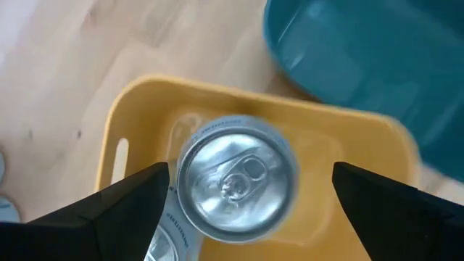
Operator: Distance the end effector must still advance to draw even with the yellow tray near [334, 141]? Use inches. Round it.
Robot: 4 inches
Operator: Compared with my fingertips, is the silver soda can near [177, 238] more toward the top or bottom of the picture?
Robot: bottom
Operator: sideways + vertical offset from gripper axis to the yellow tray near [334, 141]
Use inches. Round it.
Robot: 3 inches to the right; 1 inch down
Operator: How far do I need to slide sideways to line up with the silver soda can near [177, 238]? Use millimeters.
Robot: 38 millimeters to the left
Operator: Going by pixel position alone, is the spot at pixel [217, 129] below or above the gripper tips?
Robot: above
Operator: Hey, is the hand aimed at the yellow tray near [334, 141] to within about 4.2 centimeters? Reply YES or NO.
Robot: NO
